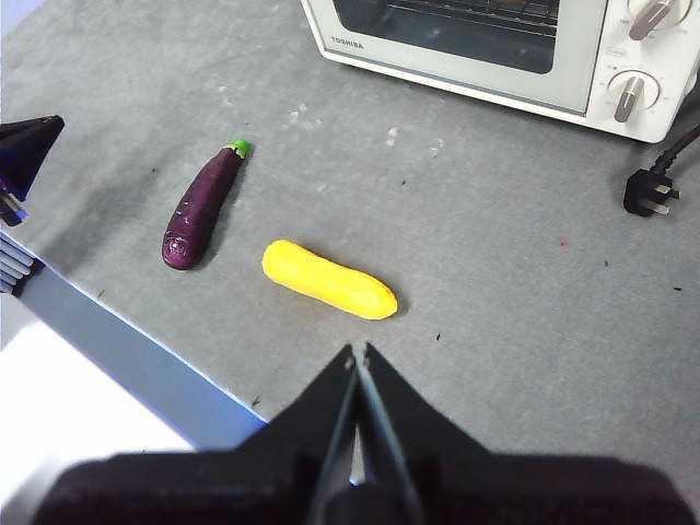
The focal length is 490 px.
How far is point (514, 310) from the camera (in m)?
0.396
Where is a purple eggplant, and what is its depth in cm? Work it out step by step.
Location: (193, 221)
Endpoints: (185, 194), (219, 208)
Size in the image = √((219 − 185)² + (208 − 194)²) = 37 px
Actual size ≈ 3.5 cm
Depth = focal length × actual size / size in the image = 490 × 3.5 / 37 = 46.4 cm
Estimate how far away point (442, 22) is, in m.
0.490
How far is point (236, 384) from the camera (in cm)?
42.4
